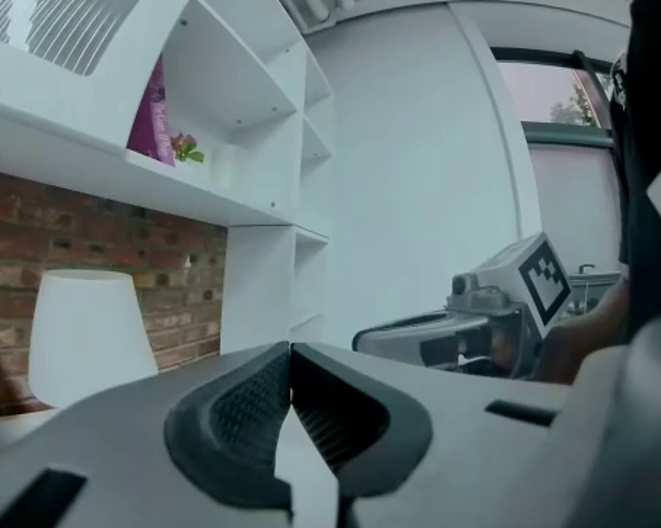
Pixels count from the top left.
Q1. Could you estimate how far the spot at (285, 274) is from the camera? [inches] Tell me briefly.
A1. Close to 20.9 inches.

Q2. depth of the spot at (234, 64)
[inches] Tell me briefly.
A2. Estimated at 12.7 inches.

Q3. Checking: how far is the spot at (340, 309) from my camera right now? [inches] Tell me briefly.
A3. About 36.2 inches from the camera.

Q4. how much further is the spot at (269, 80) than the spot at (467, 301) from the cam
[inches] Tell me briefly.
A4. My estimate is 7.3 inches.

